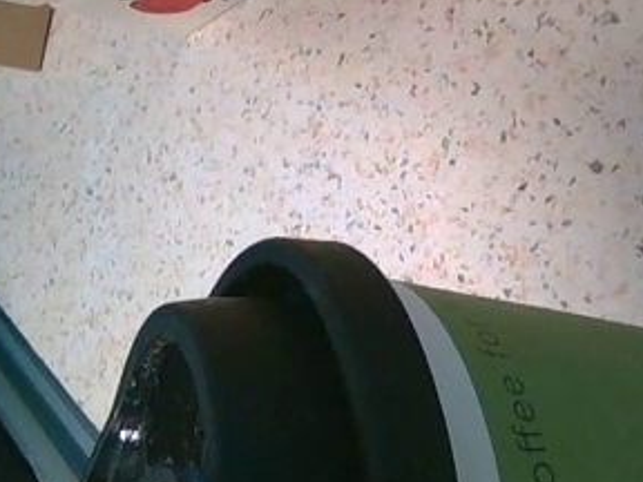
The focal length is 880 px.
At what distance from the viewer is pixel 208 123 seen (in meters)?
0.338

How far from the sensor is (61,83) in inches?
17.17

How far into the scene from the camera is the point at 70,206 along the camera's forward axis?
1.383ft

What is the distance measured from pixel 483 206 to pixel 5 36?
29.2 cm

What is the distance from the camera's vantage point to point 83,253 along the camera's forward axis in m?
0.410

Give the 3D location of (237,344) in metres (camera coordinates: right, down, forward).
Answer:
(-0.009, 0.011, 0.098)

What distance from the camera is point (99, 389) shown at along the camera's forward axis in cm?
39.2

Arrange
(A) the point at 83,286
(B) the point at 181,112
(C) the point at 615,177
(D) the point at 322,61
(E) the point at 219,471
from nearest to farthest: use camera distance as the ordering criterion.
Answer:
1. (E) the point at 219,471
2. (C) the point at 615,177
3. (D) the point at 322,61
4. (B) the point at 181,112
5. (A) the point at 83,286

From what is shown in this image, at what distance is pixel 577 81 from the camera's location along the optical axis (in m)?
0.212

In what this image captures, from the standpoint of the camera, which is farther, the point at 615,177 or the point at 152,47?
the point at 152,47

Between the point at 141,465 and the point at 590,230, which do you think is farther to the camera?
the point at 590,230

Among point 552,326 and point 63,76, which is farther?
point 63,76

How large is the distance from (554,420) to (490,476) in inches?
0.51

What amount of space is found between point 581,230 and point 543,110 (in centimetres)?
3.4

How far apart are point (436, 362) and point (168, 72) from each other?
28.7cm

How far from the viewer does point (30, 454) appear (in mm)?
438

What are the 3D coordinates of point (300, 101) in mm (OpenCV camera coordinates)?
(-6, -47, 297)

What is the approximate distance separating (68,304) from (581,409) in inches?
13.71

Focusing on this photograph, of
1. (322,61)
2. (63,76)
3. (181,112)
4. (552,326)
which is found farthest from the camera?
(63,76)

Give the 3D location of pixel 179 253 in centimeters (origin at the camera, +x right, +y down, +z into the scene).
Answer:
(-5.3, 0.4, 34.9)

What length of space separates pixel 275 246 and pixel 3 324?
1.303 ft

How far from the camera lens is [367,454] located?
3.45 inches

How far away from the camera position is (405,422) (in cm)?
9.0
